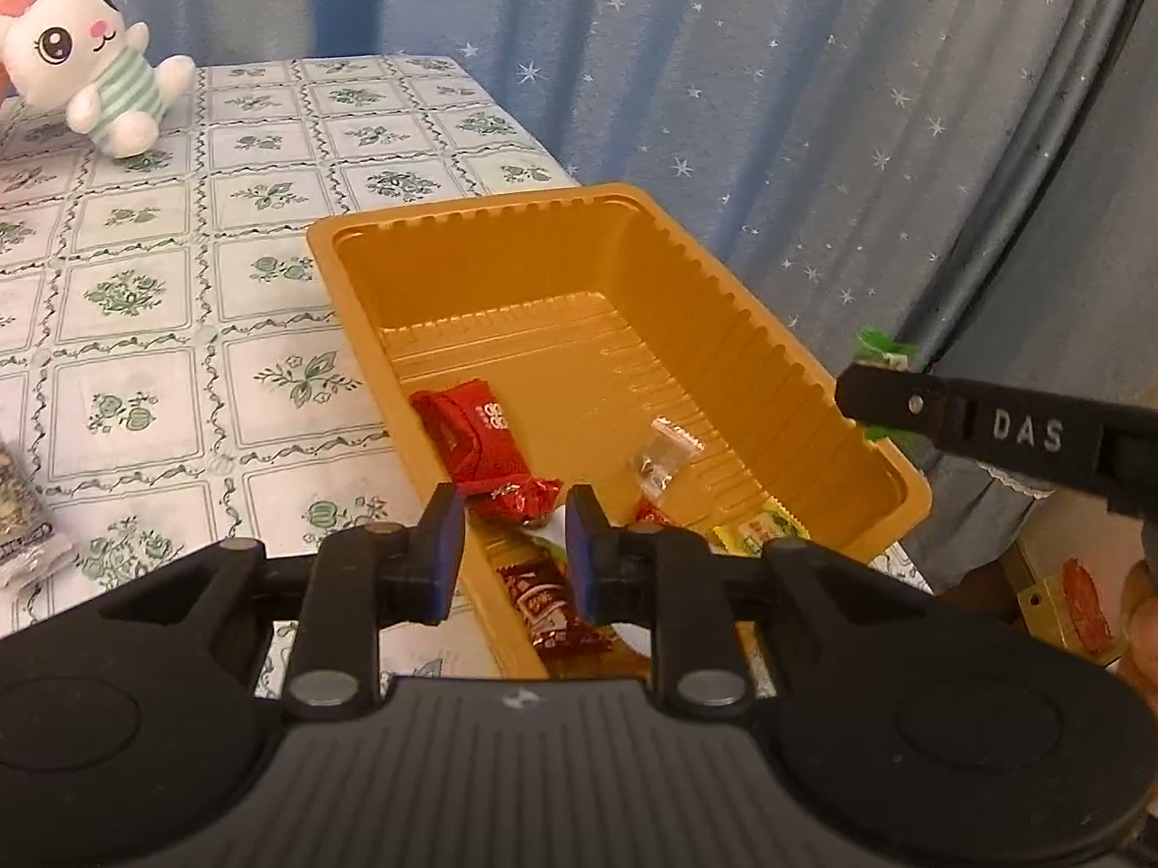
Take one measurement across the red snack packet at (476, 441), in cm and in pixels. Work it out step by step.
Real size: about 7.4 cm
Edges: (440, 391), (535, 521)
Size in pixels = sqrt((535 - 440)^2 + (521 - 391)^2) = 161 px
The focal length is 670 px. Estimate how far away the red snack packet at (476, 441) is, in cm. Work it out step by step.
Depth = focal length * real size / size in pixels = 670 * 7.4 / 161 = 30.8 cm
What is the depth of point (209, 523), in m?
0.26
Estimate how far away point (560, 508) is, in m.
0.28
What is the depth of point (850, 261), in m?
1.09
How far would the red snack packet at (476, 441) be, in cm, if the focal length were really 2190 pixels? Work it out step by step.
Depth = focal length * real size / size in pixels = 2190 * 7.4 / 161 = 100.7 cm
